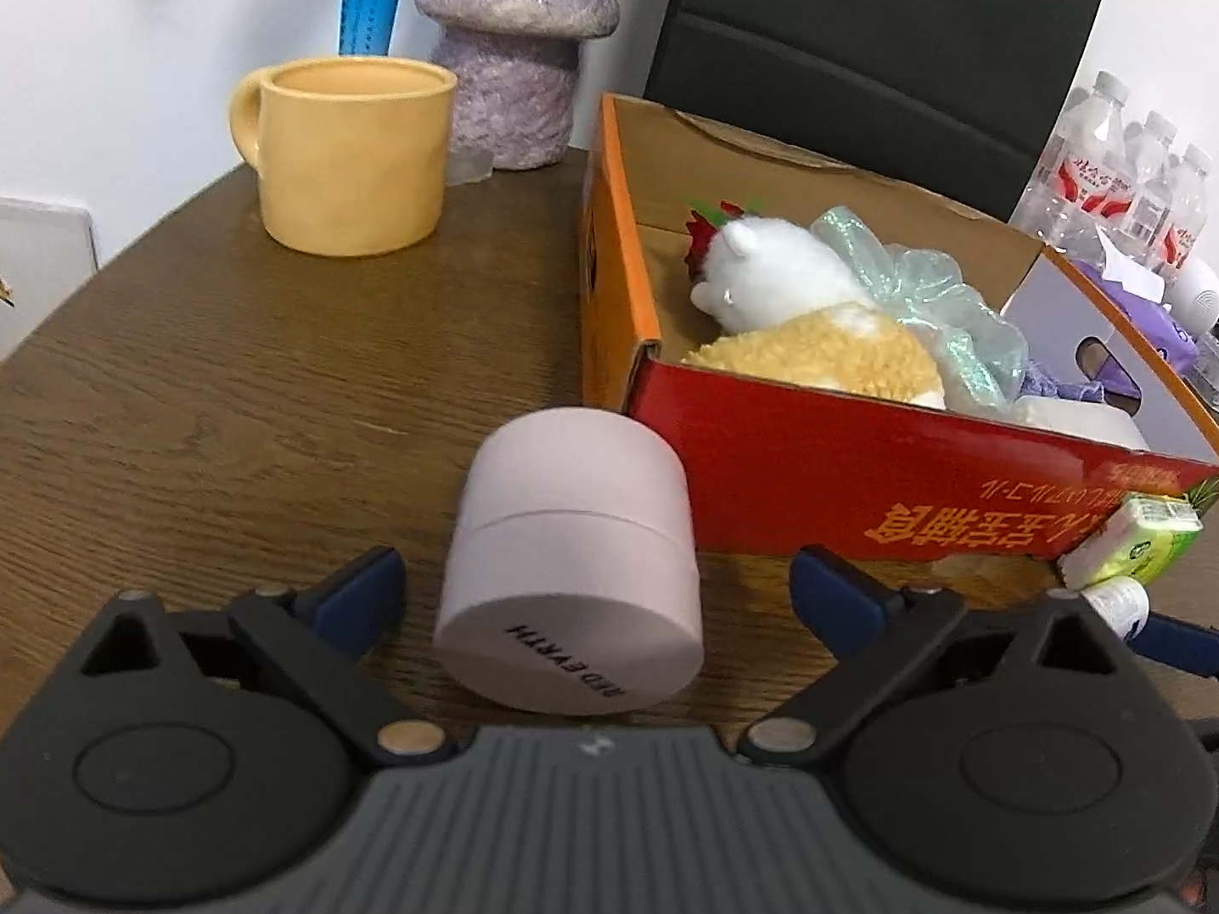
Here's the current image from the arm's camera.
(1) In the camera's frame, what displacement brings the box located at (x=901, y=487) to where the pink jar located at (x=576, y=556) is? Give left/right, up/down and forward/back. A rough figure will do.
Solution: left: 9 cm / down: 0 cm / back: 6 cm
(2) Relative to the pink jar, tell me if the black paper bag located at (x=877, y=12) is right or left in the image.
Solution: right
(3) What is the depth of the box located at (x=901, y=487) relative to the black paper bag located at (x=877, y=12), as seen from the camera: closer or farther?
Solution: closer
